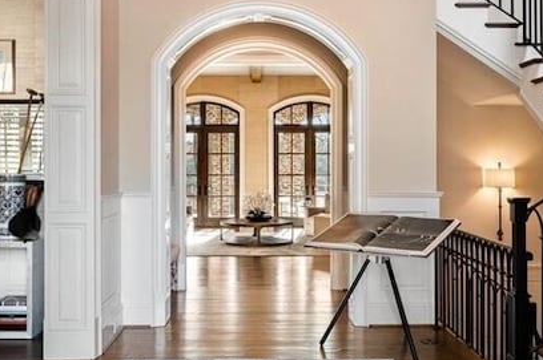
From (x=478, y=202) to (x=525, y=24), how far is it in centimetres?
251

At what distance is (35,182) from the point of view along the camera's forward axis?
17.0 feet

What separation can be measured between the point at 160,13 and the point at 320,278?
380 centimetres

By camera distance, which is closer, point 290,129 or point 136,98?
point 136,98

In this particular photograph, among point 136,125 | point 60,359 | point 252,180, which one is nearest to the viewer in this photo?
point 60,359

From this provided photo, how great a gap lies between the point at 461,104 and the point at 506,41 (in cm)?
162

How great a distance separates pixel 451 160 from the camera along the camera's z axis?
7.68 metres

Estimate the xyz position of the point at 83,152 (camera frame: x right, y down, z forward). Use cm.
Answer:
(-135, -20, 443)

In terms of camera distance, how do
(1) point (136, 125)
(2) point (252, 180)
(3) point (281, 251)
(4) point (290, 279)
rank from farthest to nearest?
(2) point (252, 180) → (3) point (281, 251) → (4) point (290, 279) → (1) point (136, 125)

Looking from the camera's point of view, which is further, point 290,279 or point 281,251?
point 281,251

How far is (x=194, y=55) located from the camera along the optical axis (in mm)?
6970

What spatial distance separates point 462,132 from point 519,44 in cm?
189

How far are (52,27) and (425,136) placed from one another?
10.3 feet

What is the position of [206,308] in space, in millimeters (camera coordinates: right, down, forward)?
(-621, 1239, 6015)

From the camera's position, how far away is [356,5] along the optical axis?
5.37 metres

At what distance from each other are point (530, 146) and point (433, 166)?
295 centimetres

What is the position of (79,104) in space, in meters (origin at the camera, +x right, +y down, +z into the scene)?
(-1.38, -0.54, 4.42)

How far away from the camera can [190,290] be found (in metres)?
6.93

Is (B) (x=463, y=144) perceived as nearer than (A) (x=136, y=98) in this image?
No

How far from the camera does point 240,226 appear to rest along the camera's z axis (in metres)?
10.9

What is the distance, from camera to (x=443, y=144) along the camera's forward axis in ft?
25.1

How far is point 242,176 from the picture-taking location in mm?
13800

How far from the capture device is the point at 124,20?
534cm
